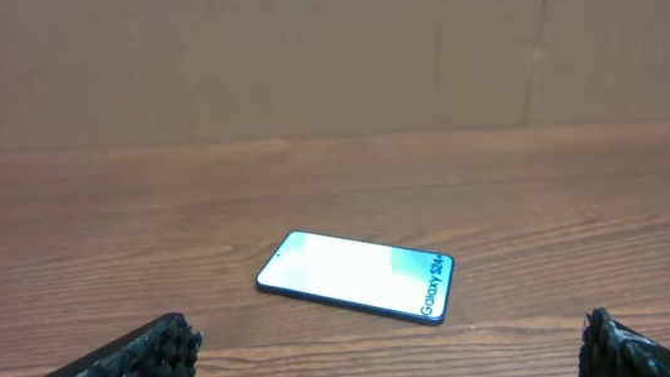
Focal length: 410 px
<question>How big is the phone along its longest side?</question>
<answer>~0.158 m</answer>
